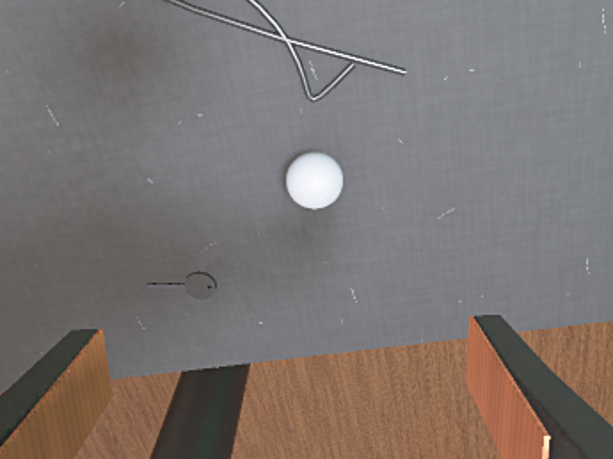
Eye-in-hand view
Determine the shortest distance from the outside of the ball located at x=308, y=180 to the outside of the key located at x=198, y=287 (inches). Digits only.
4.3
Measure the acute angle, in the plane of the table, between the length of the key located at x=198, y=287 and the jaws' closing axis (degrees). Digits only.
8
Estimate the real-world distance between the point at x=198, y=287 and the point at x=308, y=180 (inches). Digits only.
6.0
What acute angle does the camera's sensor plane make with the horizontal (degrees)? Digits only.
30
